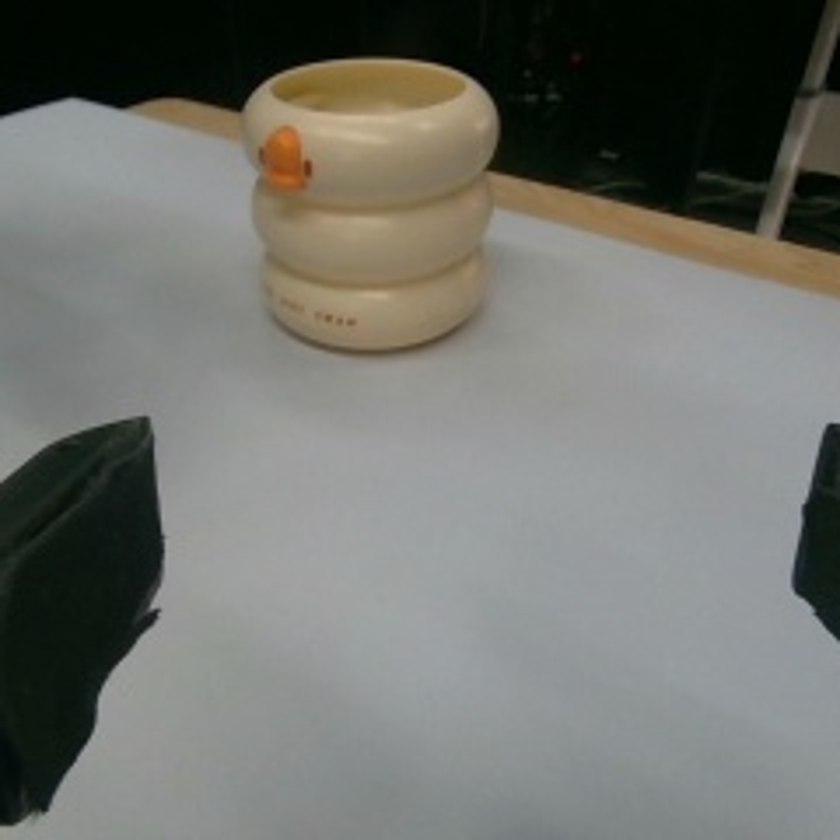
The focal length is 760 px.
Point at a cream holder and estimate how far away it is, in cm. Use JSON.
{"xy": [369, 131], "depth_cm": 26.9}
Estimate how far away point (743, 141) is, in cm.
186.5
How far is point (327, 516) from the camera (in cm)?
25.3
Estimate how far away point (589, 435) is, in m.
0.283
